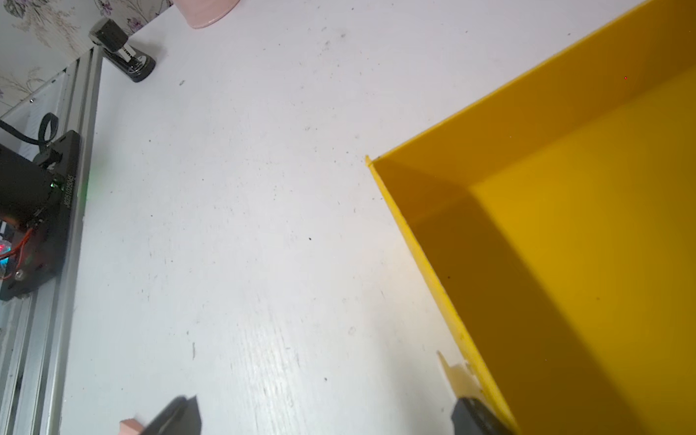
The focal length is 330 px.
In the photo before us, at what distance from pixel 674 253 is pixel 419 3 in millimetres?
236

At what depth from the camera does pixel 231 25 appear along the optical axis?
1.268ft

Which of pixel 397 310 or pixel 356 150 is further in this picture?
pixel 356 150

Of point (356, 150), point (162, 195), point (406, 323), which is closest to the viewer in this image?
point (406, 323)

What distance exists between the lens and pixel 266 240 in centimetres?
22.6

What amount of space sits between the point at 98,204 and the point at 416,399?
34.0 cm

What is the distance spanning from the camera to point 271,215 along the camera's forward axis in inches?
9.26

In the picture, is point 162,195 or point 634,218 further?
point 162,195

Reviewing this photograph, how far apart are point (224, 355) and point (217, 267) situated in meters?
0.059

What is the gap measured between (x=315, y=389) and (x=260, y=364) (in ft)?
0.122

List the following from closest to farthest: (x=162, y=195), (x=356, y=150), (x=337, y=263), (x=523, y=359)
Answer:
(x=523, y=359)
(x=337, y=263)
(x=356, y=150)
(x=162, y=195)

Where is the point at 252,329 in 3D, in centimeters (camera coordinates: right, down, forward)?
(-6.0, 6.5, 19.9)

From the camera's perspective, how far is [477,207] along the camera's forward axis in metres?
0.189

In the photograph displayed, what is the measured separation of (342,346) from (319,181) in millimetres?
107

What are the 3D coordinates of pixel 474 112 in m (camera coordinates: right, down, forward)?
(0.056, -0.044, 0.157)

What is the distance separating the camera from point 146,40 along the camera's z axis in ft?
1.508

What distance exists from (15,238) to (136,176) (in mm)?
138

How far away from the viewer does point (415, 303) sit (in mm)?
177

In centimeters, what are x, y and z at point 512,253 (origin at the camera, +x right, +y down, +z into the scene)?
(8.1, 1.7, 17.3)

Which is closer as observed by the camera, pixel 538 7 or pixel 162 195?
pixel 538 7

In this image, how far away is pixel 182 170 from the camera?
29.4 centimetres

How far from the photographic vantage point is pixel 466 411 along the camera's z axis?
8.9 centimetres

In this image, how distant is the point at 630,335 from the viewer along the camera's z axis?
0.145 meters
